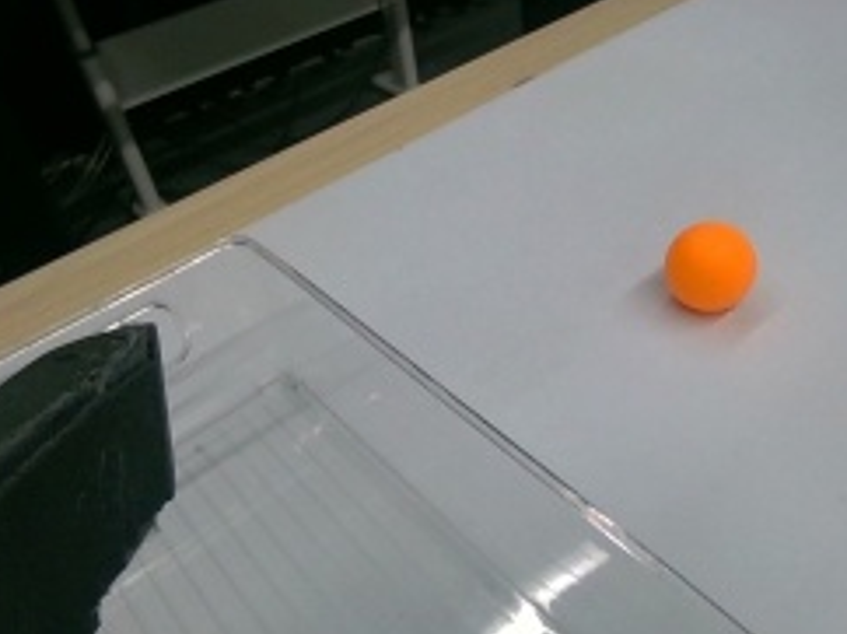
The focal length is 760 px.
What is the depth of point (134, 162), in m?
1.678
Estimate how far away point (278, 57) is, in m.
2.280
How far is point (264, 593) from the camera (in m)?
0.271
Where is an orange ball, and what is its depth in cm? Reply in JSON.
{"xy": [712, 257], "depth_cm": 33.2}
